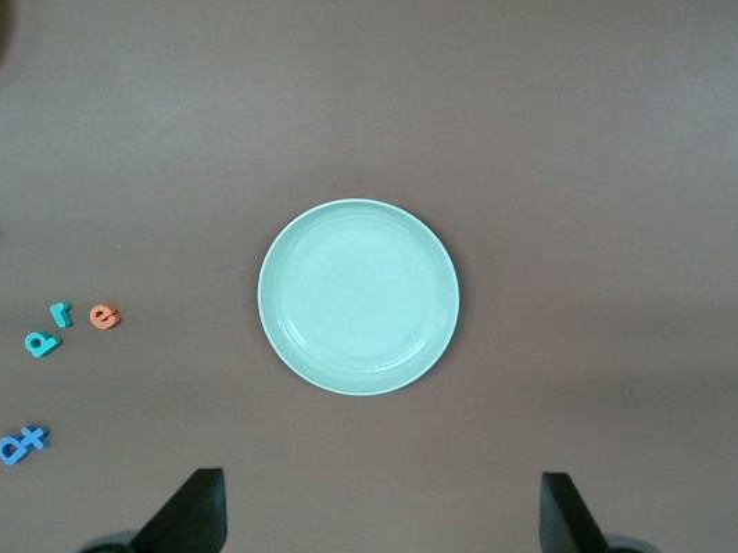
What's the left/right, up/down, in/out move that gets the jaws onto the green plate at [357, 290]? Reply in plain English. 53mm to the left, 14mm up and 388mm forward to reach the green plate at [357, 290].
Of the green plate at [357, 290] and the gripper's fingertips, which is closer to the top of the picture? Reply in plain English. The green plate at [357, 290] is nearer the top of the picture than the gripper's fingertips.
